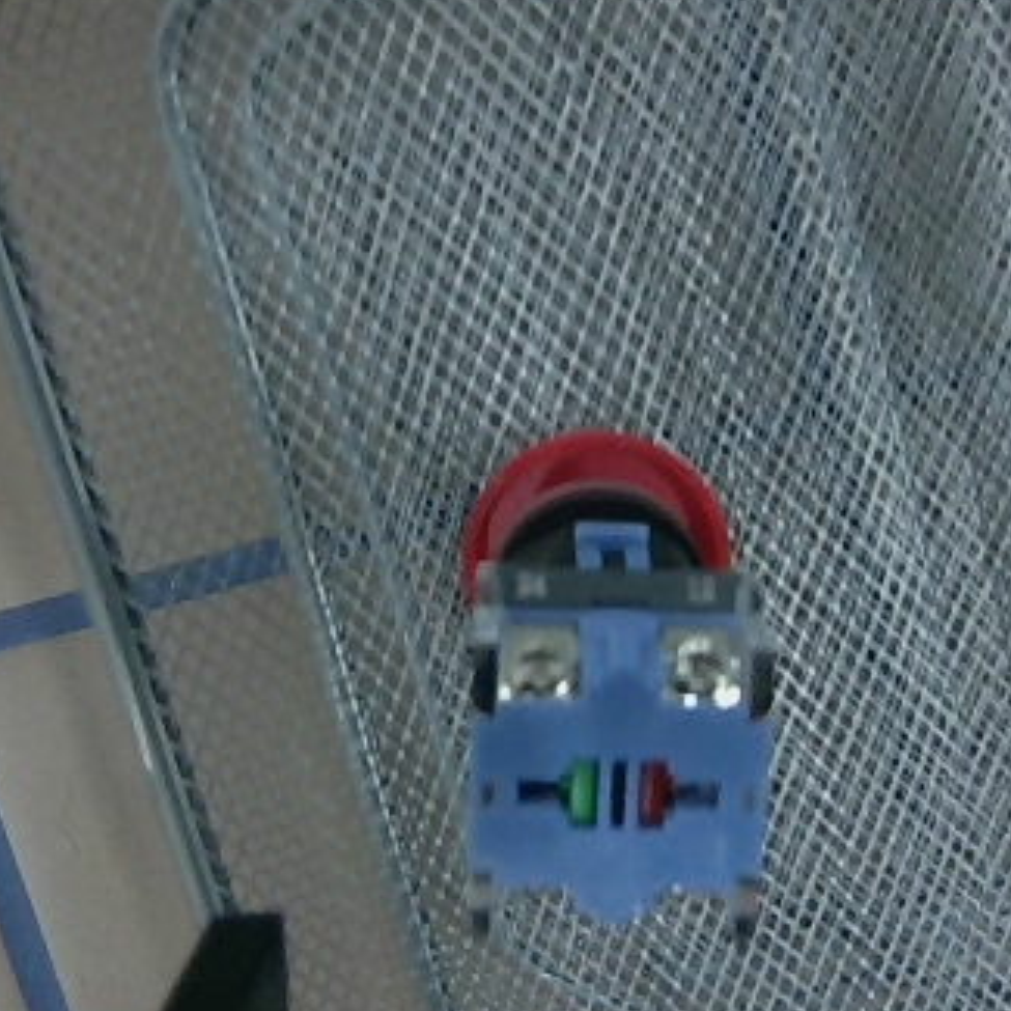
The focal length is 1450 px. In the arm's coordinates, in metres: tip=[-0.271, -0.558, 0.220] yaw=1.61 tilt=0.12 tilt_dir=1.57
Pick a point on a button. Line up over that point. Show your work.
Button: at (611, 723)
Spot straight below the gripper: (620, 769)
Offset right in the picture: about -0.002 m
Offset up in the picture: about 0.007 m
Picture right, in the arm's axes = (cos(yaw), sin(yaw)) = (cos(1.61), sin(1.61)) = (-0.039, 0.999)
Picture up, in the arm's axes = (-sin(yaw), cos(yaw)) = (-0.999, -0.039)
Move = offset right * picture right + offset up * picture up = -0.002 * (-0.039, 0.999) + 0.007 * (-0.999, -0.039) = (-0.007, -0.002) m
Target = tip + move = (-0.271, -0.558) + (-0.007, -0.002) = (-0.278, -0.560) m
Distance to move = sqrt((-0.007)^2 + (-0.002)^2) = 0.007 m
Lined up to begin with (within 0.02 m)? 0.007 < 0.02, so yes
